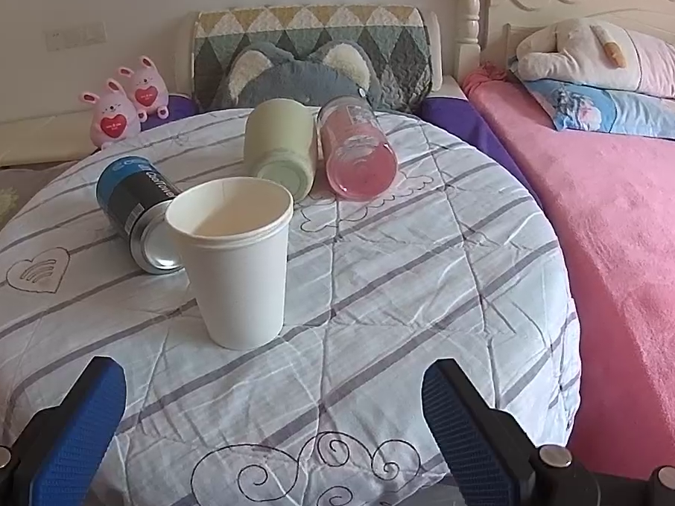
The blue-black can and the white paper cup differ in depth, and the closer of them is the white paper cup.
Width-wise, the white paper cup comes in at 0.06 m.
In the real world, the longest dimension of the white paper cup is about 0.11 m.
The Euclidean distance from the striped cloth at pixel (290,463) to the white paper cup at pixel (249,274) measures 0.11 m.
